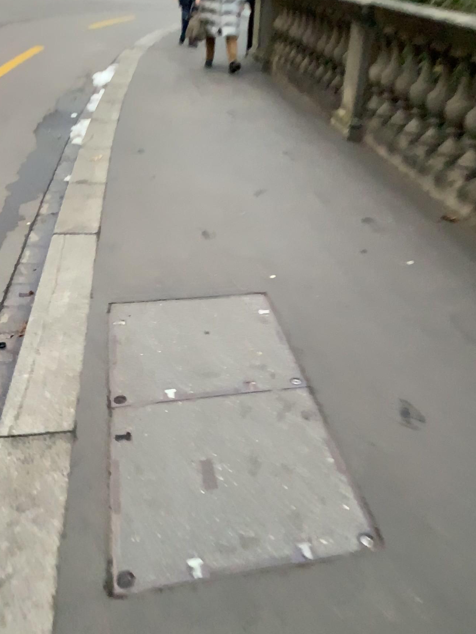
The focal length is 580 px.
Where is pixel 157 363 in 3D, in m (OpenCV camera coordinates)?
(-0.31, 0.18, 2.23)

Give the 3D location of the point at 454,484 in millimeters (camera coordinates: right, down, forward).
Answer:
(656, 509, 1763)

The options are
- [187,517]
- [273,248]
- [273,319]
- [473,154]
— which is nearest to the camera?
[187,517]

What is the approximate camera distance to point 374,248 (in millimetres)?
3176

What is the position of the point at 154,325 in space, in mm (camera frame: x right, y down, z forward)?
(-353, 35, 2462)

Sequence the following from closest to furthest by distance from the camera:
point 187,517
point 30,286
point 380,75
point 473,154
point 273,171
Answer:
point 187,517 < point 30,286 < point 473,154 < point 273,171 < point 380,75

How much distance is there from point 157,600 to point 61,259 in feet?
6.39

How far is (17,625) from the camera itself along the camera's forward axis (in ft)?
4.51

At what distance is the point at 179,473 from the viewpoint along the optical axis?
1778 mm

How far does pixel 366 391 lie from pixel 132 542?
3.27ft

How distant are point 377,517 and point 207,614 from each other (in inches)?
21.9

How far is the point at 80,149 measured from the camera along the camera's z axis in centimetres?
451

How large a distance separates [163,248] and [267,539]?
72.0 inches

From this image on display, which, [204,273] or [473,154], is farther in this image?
[473,154]

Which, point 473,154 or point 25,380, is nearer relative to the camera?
point 25,380

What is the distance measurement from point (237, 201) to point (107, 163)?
44.8 inches

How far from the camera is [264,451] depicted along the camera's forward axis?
1.87m

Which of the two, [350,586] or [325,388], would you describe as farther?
[325,388]

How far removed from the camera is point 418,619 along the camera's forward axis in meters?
1.40

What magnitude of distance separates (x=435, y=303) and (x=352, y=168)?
1.93 meters

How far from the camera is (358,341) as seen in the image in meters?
2.41

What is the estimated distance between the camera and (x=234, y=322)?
8.21ft

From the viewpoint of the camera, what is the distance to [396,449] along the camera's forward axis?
6.19 feet
